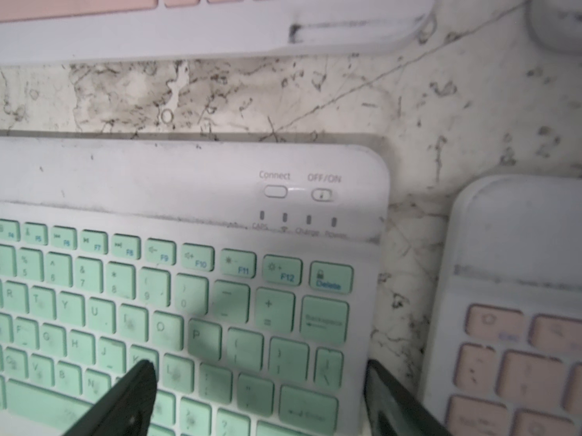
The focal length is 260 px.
Calculate the tool-frame translation, excluding approach, that aligns the gripper with the mint green keypad near (119, 293). Report lengths in m. Digits only. Positive means right and down.
-0.060, -0.015

Calculate the tool-frame translation, excluding approach, that aligns the gripper with the pink keypad near (552, 367). Report lengths in m. Digits only. Count right and down as positive.
0.091, -0.015

